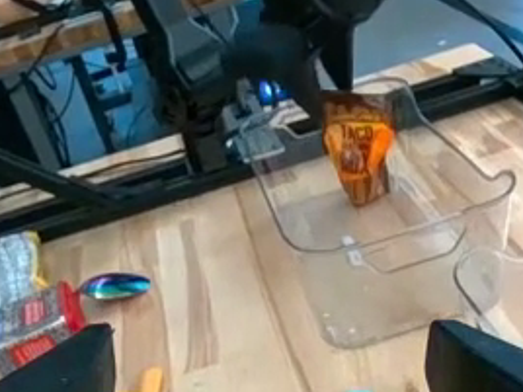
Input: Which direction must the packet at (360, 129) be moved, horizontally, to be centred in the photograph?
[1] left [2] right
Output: [1]
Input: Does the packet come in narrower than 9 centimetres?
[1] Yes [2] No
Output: [1]
